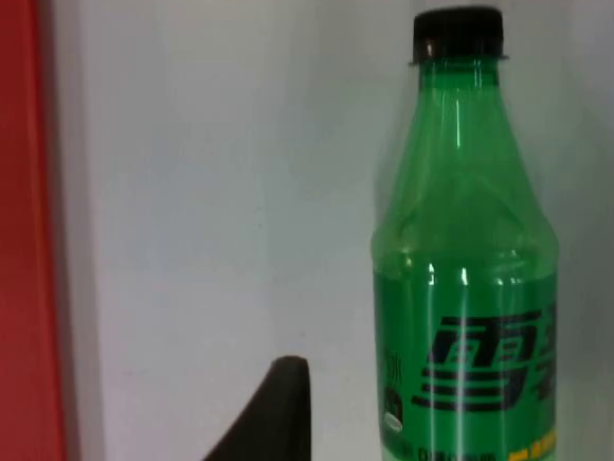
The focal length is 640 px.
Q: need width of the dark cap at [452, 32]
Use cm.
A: 1.5 centimetres
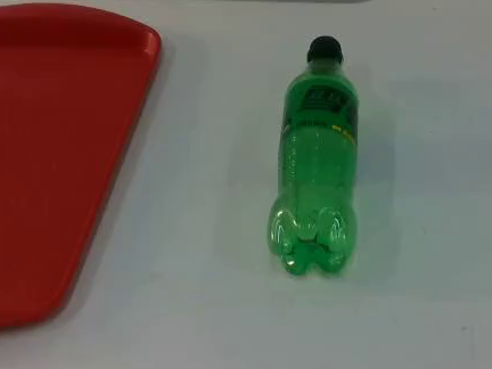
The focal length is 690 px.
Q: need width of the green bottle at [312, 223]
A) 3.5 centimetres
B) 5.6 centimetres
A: B
